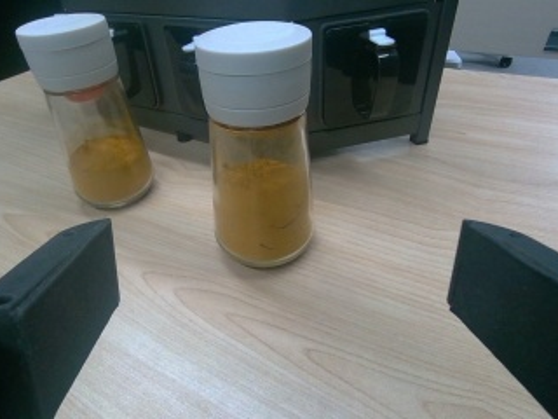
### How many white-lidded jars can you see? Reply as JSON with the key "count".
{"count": 2}

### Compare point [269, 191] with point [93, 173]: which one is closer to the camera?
point [269, 191]

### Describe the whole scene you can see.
Two clear glass jars with white lids, each partly filled with a yellow-brown powder, stand on a light wood-grain table. Behind them is a black unit with several compartments and pale handles or spouts on the front. Your dark gripper fingers are visible at the left and right edges of the view.

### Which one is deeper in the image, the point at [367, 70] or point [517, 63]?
point [517, 63]

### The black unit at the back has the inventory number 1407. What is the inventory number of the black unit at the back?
The inventory number of the black unit is 1407.

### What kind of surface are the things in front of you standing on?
A light wood-grain tabletop.

